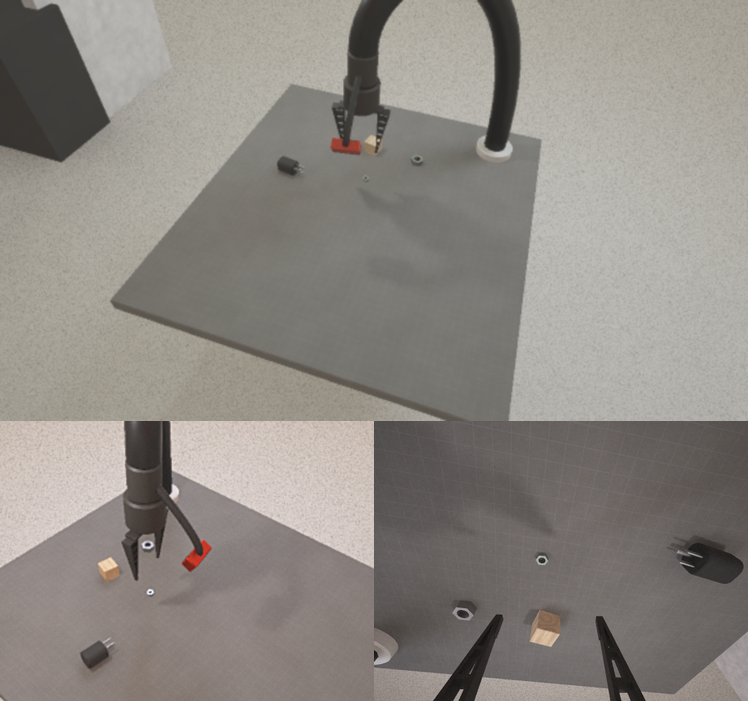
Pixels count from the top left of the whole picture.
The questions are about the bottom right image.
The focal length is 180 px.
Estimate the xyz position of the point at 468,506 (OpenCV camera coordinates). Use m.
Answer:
(-0.095, -0.056, 0.189)

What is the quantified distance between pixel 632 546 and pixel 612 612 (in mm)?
112

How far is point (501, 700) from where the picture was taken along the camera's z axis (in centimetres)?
224.9

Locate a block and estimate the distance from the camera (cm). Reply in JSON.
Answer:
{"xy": [545, 628], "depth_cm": 24.9}

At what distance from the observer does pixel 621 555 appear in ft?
0.719

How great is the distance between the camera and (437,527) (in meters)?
0.202

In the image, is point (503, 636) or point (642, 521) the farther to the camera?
point (503, 636)

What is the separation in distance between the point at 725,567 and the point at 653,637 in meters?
0.171

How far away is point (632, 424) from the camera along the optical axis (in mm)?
150

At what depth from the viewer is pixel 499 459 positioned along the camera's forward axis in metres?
0.165

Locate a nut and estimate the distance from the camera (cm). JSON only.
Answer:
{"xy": [542, 562], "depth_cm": 22.1}

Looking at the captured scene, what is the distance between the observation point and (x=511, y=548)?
0.708ft

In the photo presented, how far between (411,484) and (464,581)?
12.2 cm

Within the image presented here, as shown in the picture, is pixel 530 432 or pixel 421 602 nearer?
pixel 530 432

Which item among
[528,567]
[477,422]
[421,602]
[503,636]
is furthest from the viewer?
[503,636]

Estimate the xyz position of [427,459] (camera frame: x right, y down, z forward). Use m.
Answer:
(-0.120, -0.092, 0.166)

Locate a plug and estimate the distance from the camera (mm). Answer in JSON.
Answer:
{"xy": [710, 563], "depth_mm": 184}

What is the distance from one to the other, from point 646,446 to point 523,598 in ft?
0.730

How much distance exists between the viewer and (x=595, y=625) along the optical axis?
0.291 metres

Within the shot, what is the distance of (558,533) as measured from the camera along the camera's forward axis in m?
0.205
